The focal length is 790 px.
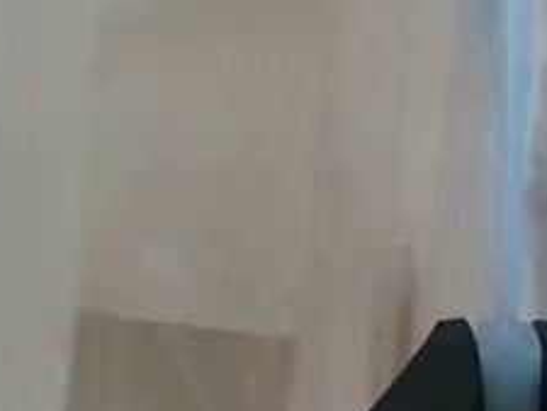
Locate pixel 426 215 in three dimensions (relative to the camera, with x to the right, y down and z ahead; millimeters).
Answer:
(33, 2, 166)

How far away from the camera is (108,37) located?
0.540ft

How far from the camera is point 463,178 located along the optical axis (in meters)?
0.165

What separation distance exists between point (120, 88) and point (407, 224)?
6.3cm

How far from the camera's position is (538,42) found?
0.164 m

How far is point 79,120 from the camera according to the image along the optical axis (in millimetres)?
165

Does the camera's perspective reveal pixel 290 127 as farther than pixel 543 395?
Yes

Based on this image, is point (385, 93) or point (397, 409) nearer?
point (397, 409)

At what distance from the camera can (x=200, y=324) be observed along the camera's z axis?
16.6 centimetres

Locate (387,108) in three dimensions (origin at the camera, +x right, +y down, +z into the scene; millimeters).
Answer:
(24, -20, 165)

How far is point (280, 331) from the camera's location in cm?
16.6

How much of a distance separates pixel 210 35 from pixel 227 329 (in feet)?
0.195

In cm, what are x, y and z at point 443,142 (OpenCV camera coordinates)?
(3.6, -1.4, 16.5)

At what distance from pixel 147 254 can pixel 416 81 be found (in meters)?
0.065

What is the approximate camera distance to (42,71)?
6.48 inches

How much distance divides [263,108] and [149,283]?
0.138 ft

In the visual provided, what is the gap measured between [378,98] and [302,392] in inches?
2.50

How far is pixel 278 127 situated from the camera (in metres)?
0.165

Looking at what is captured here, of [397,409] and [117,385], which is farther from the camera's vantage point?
[117,385]

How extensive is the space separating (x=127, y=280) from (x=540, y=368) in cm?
9.6

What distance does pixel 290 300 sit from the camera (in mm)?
166
